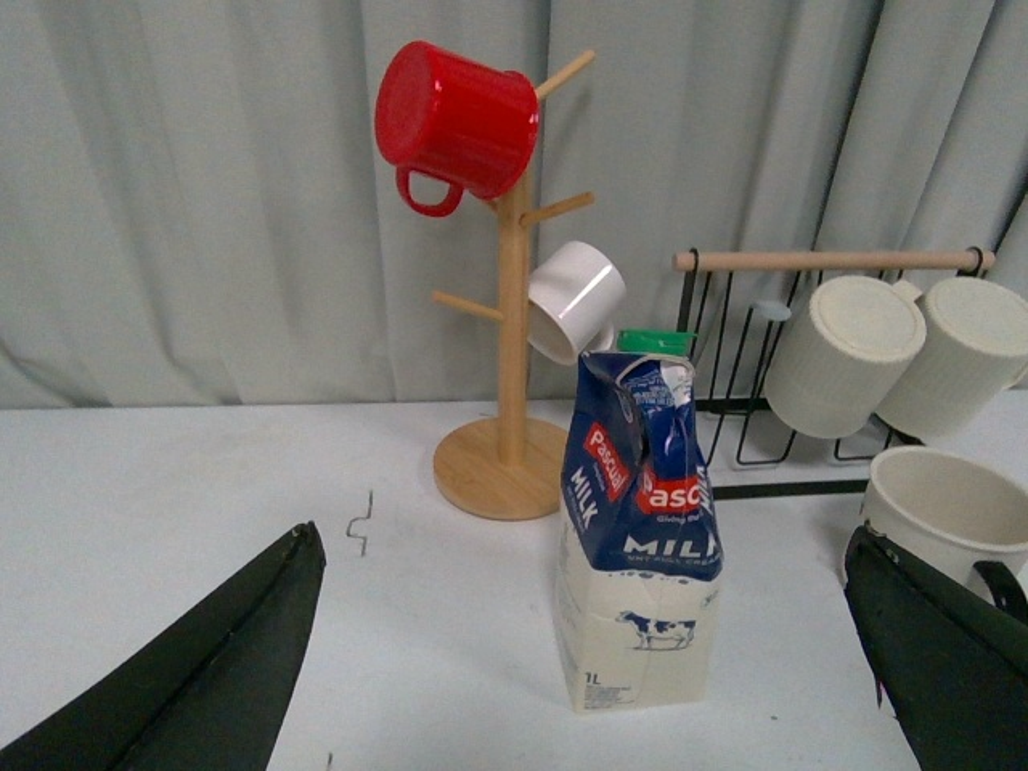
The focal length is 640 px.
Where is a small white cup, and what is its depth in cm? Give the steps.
Location: (575, 288)
Endpoints: (559, 362), (587, 244)
Size in the image = √((587 − 559)² + (362 − 244)²) = 121 px
Physical size ≈ 9.0 cm
Distance = focal length × physical size / size in the image = 640 × 9.0 / 121 = 47.6 cm
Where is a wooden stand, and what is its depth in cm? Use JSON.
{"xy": [498, 465], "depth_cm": 51.1}
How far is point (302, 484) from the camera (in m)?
0.509
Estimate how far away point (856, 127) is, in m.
0.484
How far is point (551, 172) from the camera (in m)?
0.474
